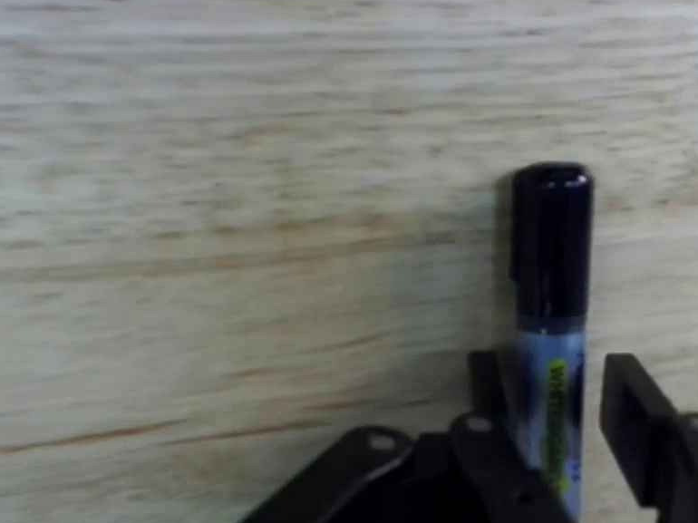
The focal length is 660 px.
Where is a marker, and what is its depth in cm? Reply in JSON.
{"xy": [552, 184], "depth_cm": 14.9}
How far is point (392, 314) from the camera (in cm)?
16.7
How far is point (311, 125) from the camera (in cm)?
15.0
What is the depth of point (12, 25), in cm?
13.2
